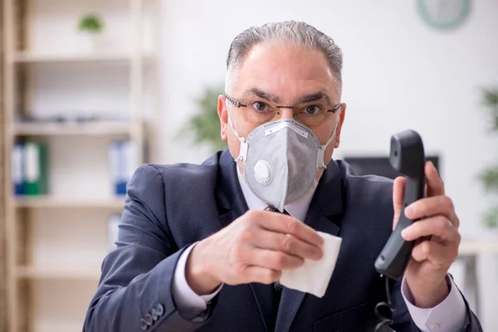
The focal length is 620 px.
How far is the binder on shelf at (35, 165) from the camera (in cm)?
415.2
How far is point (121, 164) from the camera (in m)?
4.062
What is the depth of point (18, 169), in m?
4.105
